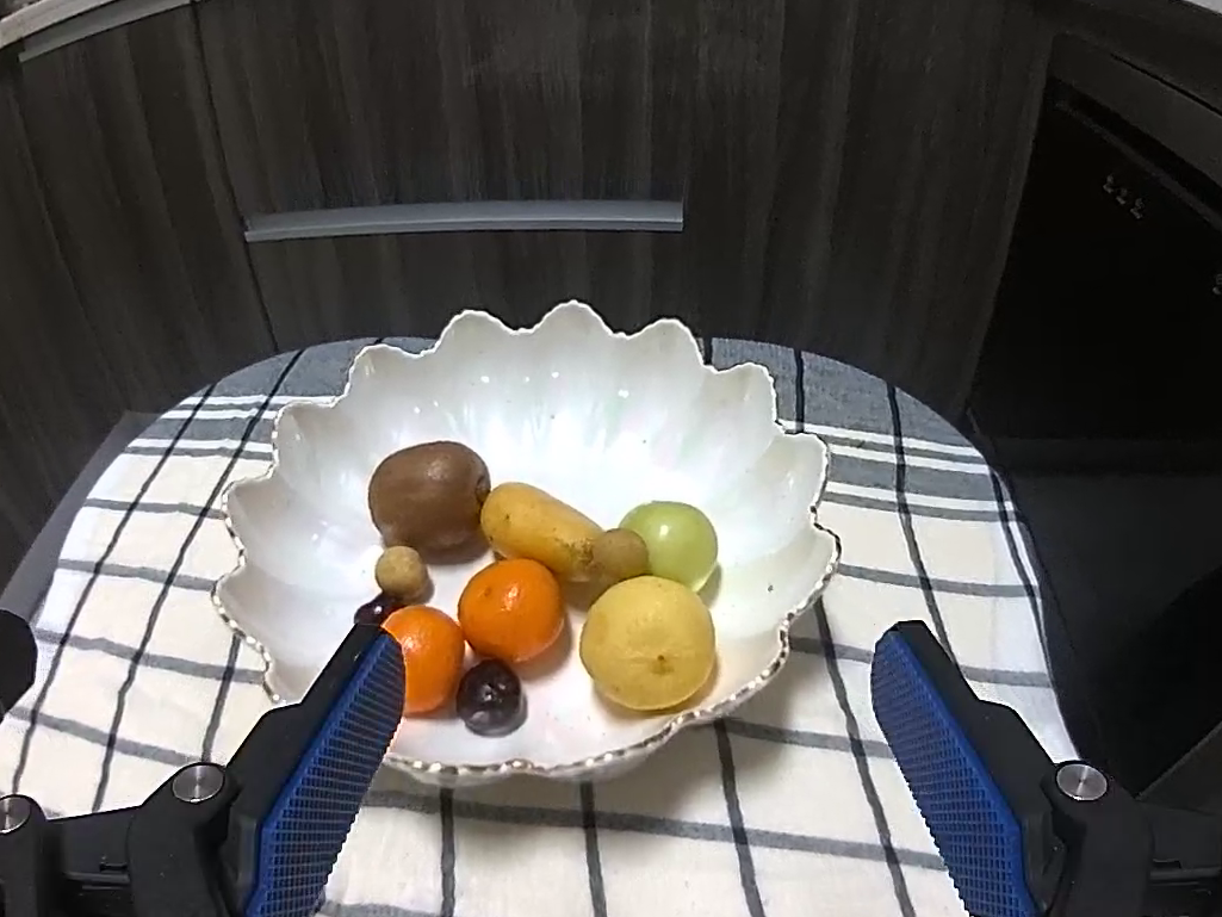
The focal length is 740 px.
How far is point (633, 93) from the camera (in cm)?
74.2
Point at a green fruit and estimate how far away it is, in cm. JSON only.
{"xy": [677, 540], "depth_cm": 31.5}
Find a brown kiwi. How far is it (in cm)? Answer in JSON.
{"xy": [428, 495], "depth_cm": 33.8}
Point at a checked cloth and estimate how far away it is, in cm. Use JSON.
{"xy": [626, 899], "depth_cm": 24.2}
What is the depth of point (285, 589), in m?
0.314
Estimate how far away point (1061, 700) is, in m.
0.299
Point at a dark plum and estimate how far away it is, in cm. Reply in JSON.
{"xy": [490, 695], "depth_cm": 28.2}
